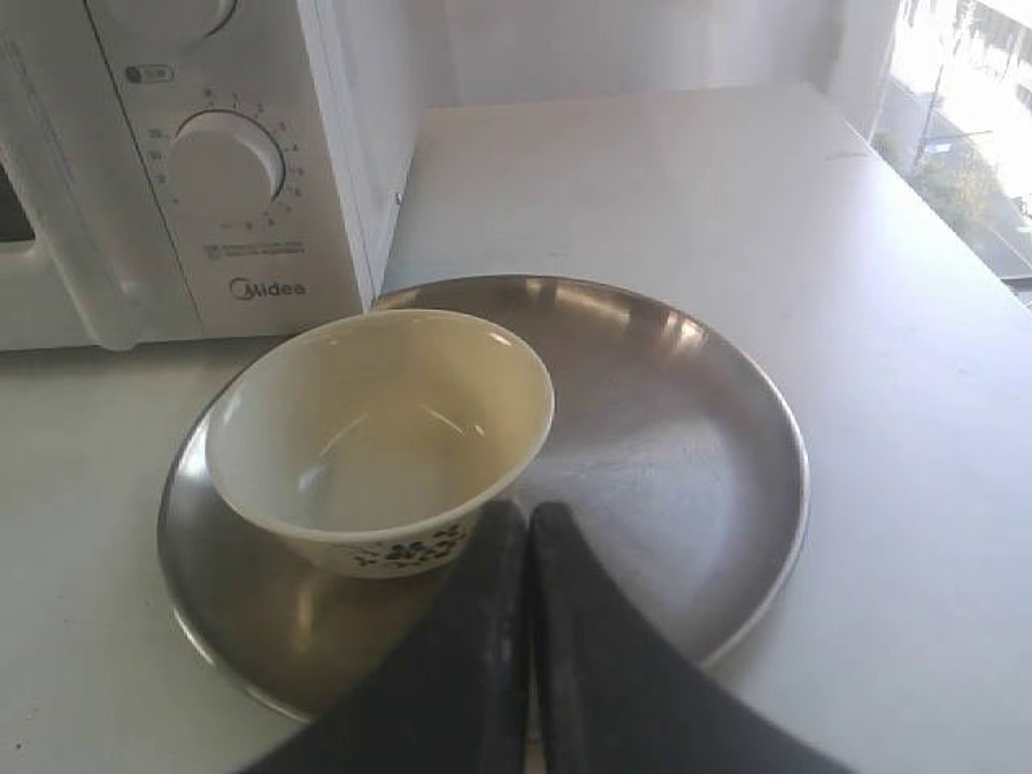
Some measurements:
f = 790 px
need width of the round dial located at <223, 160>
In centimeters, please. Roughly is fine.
5 centimeters

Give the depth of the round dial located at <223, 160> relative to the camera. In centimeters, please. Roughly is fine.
34 centimeters

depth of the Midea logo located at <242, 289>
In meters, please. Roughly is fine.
0.40 meters

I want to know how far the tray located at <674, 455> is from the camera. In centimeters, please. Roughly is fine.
36 centimeters

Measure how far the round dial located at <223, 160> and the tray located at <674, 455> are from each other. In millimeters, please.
236 millimeters

